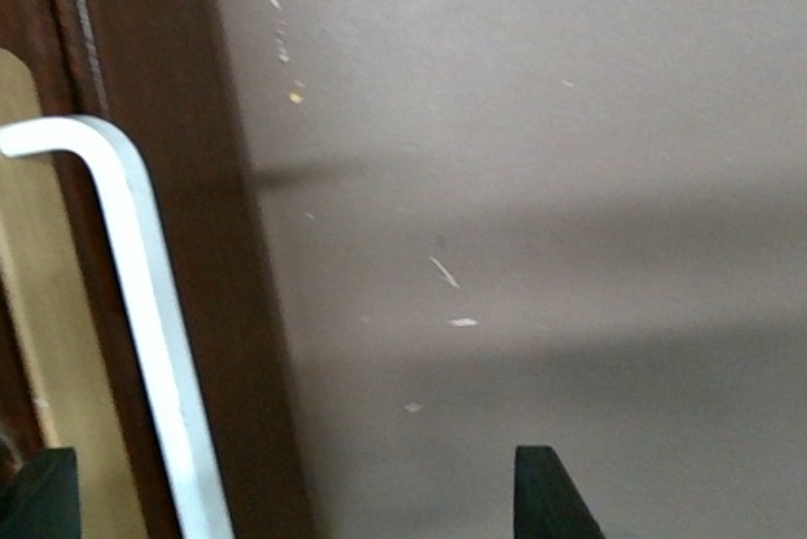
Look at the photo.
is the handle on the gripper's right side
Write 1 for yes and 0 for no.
0

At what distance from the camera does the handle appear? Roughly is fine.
roughly 178mm

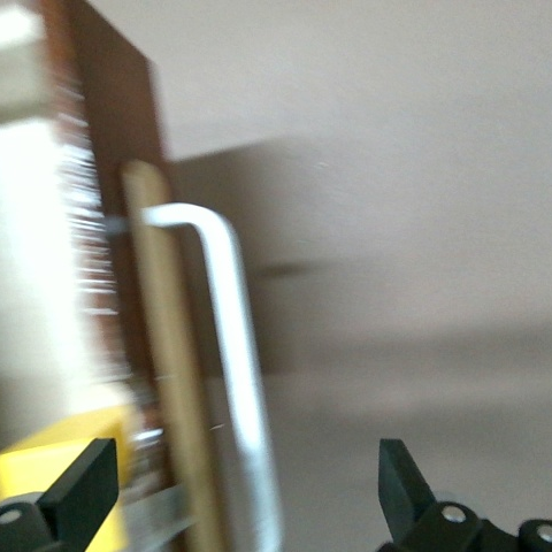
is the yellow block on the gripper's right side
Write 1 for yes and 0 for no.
0

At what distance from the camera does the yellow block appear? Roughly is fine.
roughly 169mm

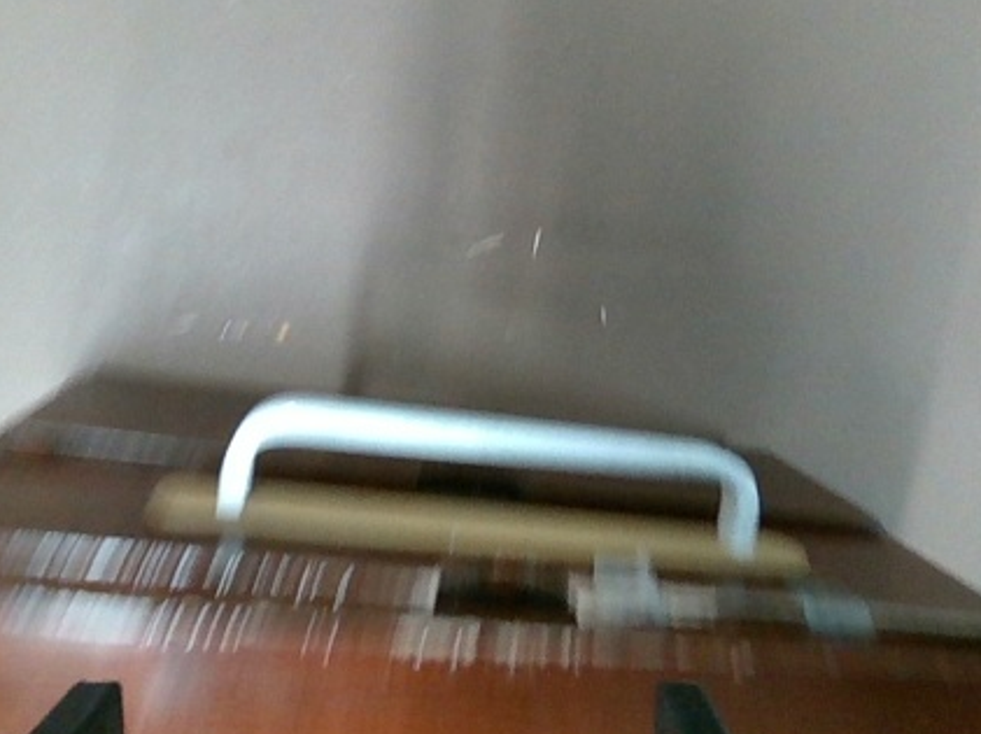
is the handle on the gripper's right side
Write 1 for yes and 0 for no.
0

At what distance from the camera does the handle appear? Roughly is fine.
roughly 266mm

